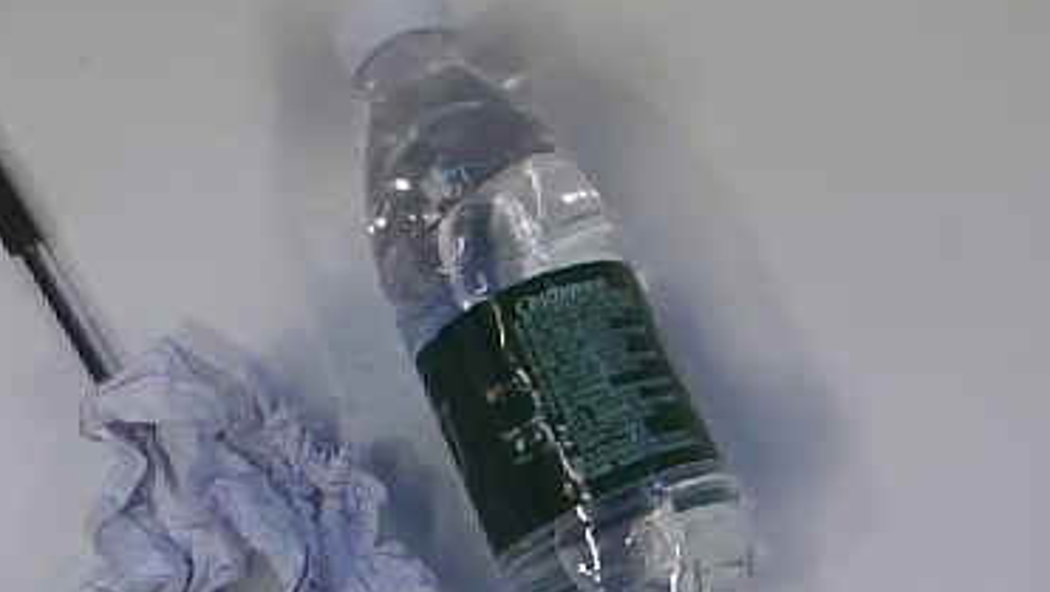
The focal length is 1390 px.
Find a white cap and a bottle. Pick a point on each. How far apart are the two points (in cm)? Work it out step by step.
White cap: pixel (394, 7), depth ~ 35.5 cm
Bottle: pixel (609, 505), depth ~ 30.9 cm
Difference across the image ~ 13.6 cm
Depth difference = 35.5 - 30.9 = 4.6 cm
Total distance = sqrt(difference across the image**2 + depth difference**2) = sqrt(13.6**2 + 4.6**2) = 14.4 cm
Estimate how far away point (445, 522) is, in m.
0.374
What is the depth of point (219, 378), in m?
0.363
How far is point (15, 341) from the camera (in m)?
0.400
